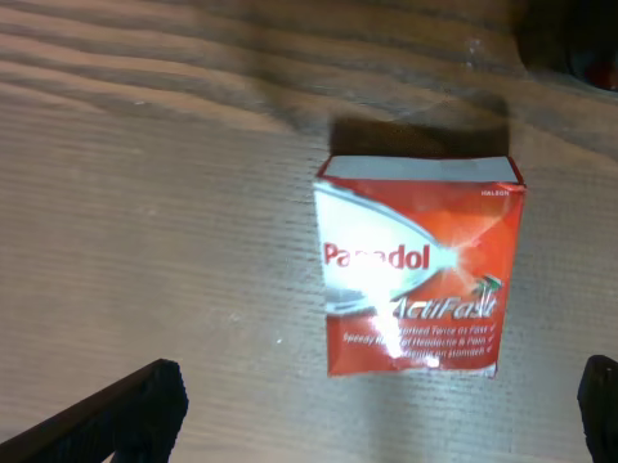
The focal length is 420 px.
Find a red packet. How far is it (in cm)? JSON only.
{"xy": [417, 216], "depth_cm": 13.9}
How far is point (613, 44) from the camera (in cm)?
9.5
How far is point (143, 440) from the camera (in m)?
0.08
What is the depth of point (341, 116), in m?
0.16
